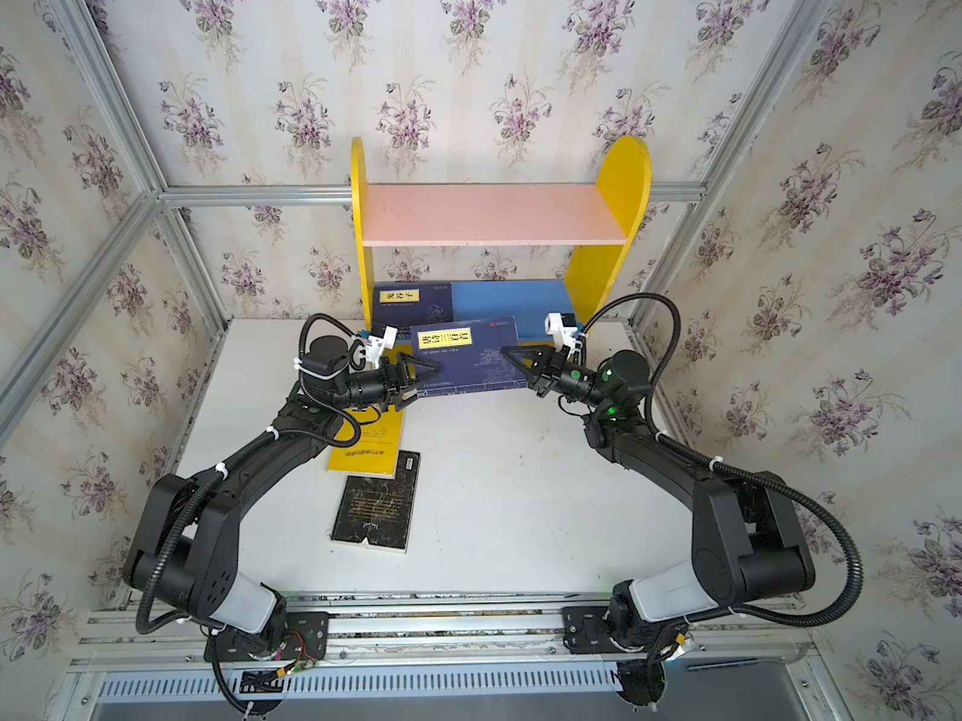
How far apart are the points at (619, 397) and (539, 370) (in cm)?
13.1
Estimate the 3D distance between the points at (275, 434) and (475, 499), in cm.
49.9
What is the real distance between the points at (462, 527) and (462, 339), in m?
0.380
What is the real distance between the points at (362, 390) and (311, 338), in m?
0.115
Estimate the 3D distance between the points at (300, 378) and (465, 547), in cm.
46.5
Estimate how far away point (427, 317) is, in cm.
101.2
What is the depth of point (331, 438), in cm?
65.4
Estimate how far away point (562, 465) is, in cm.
97.2
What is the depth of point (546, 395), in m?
0.759
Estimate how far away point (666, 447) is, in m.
0.579
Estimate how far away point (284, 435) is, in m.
0.576
